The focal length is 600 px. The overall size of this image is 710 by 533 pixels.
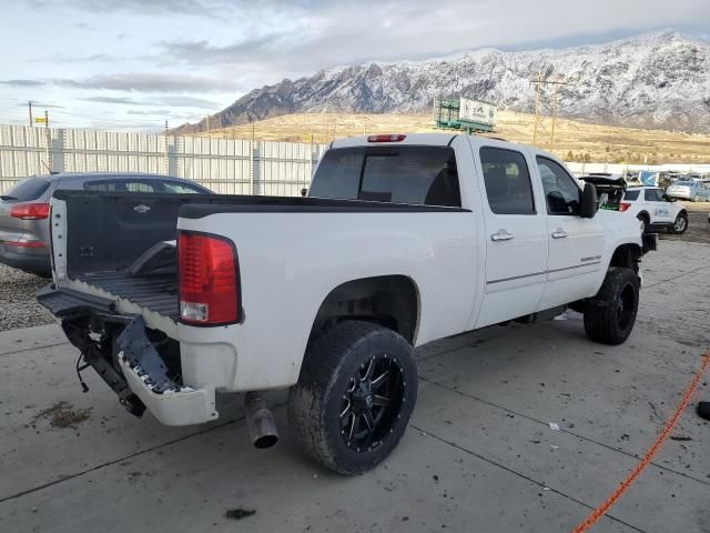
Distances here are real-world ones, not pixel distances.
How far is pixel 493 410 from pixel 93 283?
2902mm

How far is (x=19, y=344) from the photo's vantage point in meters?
5.52

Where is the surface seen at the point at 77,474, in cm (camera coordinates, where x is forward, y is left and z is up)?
(337, 157, -118)

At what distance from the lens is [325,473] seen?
11.3 feet

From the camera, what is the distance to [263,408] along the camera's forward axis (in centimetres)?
313

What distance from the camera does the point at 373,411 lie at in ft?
11.6

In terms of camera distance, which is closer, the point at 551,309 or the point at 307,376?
the point at 307,376

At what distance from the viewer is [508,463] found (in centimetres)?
362

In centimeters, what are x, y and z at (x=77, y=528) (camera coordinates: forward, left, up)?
(290, 135, -127)

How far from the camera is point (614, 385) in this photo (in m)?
5.04

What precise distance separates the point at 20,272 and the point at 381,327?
25.4 feet

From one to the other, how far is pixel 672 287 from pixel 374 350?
8512mm

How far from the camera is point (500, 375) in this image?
5.20 meters

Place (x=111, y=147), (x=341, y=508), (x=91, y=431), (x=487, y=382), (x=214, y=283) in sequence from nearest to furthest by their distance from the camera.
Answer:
1. (x=214, y=283)
2. (x=341, y=508)
3. (x=91, y=431)
4. (x=487, y=382)
5. (x=111, y=147)

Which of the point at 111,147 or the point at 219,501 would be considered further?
the point at 111,147

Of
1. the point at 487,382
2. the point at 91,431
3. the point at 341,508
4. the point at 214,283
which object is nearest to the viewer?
the point at 214,283

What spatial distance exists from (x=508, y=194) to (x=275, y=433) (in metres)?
2.63

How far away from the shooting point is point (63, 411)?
4152mm

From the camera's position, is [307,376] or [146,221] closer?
[307,376]

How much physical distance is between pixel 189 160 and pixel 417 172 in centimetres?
1626

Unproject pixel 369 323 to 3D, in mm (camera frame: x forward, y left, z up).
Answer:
(3438, -87, -330)

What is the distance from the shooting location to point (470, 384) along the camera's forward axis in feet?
16.2

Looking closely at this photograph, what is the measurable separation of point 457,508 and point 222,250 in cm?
183
